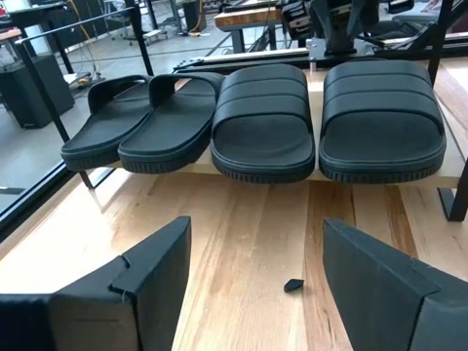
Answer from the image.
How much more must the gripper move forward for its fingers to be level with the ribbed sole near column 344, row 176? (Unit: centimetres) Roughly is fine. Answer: 13cm
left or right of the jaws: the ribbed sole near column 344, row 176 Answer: right
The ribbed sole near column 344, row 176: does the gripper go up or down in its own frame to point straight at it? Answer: down
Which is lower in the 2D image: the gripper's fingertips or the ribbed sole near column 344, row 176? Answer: the gripper's fingertips
